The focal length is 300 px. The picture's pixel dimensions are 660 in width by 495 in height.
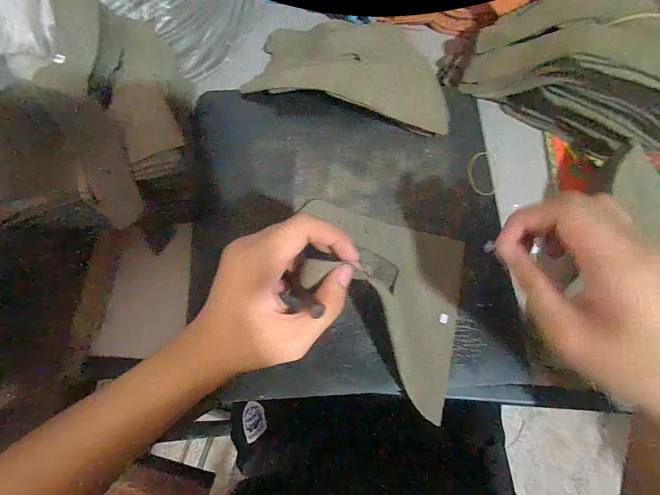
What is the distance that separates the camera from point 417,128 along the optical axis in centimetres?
30.6

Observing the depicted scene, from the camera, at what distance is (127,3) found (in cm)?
27.5

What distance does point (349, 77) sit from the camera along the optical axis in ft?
1.020

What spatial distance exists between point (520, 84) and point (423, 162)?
134 millimetres

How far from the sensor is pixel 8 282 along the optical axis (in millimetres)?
228

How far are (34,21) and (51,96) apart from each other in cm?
12.2

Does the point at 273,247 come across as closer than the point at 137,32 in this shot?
Yes

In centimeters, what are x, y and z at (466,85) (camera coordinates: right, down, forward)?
(14.7, -17.5, 32.9)

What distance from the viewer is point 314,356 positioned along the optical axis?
0.258m

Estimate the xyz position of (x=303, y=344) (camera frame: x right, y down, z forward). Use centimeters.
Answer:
(-1.7, 6.4, 20.0)

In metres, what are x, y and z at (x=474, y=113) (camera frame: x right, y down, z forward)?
(0.156, -0.144, 0.327)

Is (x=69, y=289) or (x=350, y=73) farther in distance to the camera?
(x=350, y=73)

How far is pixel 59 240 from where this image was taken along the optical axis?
256 mm

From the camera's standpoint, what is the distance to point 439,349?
261 mm

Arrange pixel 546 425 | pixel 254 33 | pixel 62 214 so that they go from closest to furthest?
1. pixel 62 214
2. pixel 254 33
3. pixel 546 425

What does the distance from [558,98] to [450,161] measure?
133 mm

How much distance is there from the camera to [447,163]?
1.009 feet

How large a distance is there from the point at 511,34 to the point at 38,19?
0.455m

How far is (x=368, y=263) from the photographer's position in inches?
11.00

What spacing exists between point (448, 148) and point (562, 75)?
0.129m

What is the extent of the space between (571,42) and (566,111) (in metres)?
0.063

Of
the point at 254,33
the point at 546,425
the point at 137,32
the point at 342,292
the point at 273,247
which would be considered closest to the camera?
the point at 273,247
